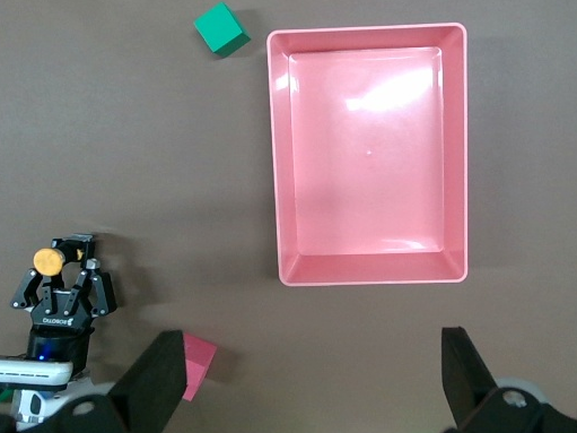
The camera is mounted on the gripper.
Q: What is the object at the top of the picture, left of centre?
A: It is a green block.
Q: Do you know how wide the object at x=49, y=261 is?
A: 3.9 centimeters, roughly.
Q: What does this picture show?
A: It is a view looking down at a grey surface with an empty pink tray, a few coloured blocks, a small robotic arm or hand, and dark gripper fingers at the bottom edge.
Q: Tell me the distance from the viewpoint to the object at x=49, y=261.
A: Roughly 56.5 centimeters.
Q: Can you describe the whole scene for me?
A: A shiny pink rectangular tray sits empty on a plain grey surface, with a green block off to its left. Below, a pink block is partly hidden behind one of two dark gripper fingers. On the left side there is a black and white robotic device with a round yellow-orange part.
